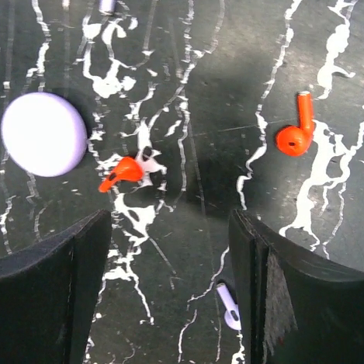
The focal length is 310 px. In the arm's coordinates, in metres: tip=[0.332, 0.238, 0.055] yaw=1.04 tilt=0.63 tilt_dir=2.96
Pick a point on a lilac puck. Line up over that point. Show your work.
Lilac puck: at (44, 133)
Spot straight below the gripper: (186, 189)
Gap right in the image ≈ -0.076 m
Gap up in the image ≈ 0.034 m
Image right, in the arm's axes = (cos(yaw), sin(yaw)) = (cos(1.04), sin(1.04)) = (0.506, 0.862)
Image up, in the arm's axes = (-sin(yaw), cos(yaw)) = (-0.862, 0.506)
Move = gap right × image right + gap up × image up = -0.076 × (0.506, 0.862) + 0.034 × (-0.862, 0.506) = (-0.068, -0.048) m
Goal = tip + move = (0.332, 0.238) + (-0.068, -0.048) = (0.264, 0.190) m
Distance to move = √((-0.068)² + (-0.048)²) = 0.083 m
Already lined up (within 0.02 m)? 0.083 ≥ 0.02, so no
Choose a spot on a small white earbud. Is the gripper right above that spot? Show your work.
Small white earbud: at (228, 308)
Spot straight below the gripper: (186, 189)
Gap right in the image ≈ 0.030 m
Gap up in the image ≈ -0.077 m
Image right, in the arm's axes = (cos(yaw), sin(yaw)) = (cos(1.04), sin(1.04)) = (0.506, 0.862)
Image up, in the arm's axes = (-sin(yaw), cos(yaw)) = (-0.862, 0.506)
Move = gap right × image right + gap up × image up = 0.030 × (0.506, 0.862) + (-0.077) × (-0.862, 0.506) = (0.082, -0.013) m
Goal = tip + move = (0.332, 0.238) + (0.082, -0.013) = (0.414, 0.225) m
Distance to move = √(0.082² + (-0.013)²) = 0.083 m
Lined up (within 0.02 m)? 0.083 ≥ 0.02, so no
